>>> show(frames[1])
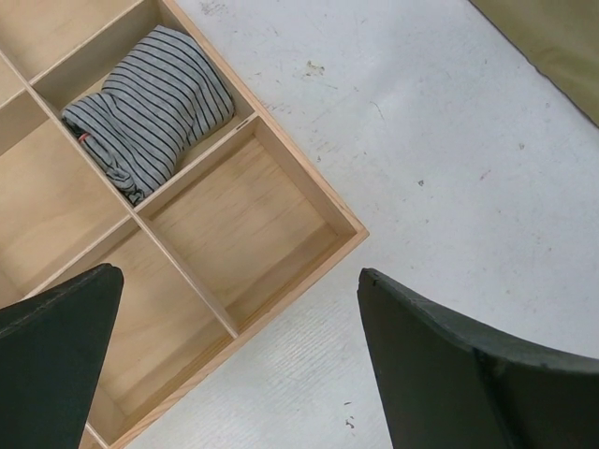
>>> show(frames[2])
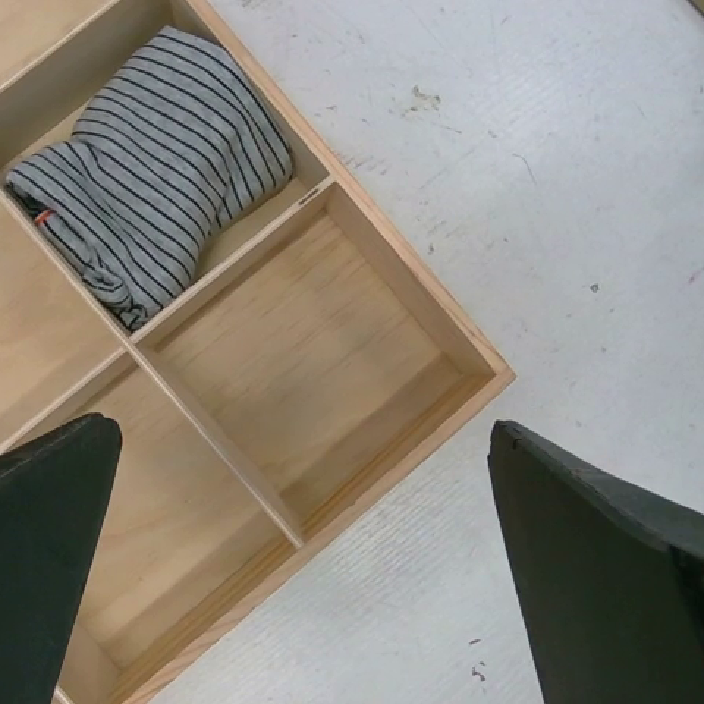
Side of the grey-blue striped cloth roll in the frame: left.
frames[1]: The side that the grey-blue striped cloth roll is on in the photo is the left.
